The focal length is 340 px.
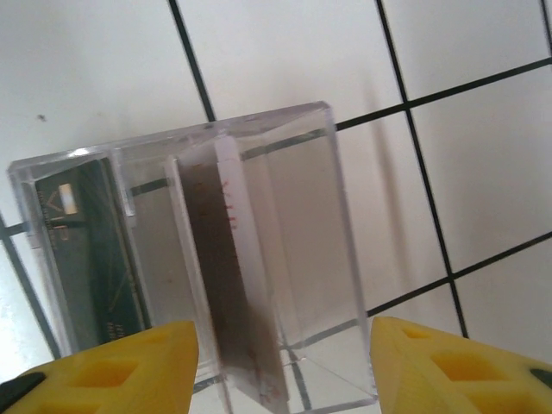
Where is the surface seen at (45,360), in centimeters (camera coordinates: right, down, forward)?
(-10.3, 6.7, 15.1)

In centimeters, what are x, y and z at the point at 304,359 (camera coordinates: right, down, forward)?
(1.5, 7.8, 17.7)

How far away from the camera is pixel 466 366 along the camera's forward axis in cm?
7.0

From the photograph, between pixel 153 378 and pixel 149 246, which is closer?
pixel 153 378

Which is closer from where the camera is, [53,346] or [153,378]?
[153,378]

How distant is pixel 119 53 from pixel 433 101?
0.16m

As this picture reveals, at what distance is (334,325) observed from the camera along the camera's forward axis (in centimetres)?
17.9

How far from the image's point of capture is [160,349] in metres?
0.07

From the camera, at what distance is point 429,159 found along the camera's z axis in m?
0.18

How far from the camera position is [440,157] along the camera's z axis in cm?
18.6

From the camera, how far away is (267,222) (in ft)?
0.55

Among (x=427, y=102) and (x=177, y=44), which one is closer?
(x=177, y=44)

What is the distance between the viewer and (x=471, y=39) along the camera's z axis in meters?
0.18

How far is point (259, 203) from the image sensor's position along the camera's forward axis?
6.55 inches

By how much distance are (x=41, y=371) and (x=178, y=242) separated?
0.288ft

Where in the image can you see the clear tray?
(323, 216)

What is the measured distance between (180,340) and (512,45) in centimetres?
22.9

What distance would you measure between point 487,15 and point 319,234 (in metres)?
0.15
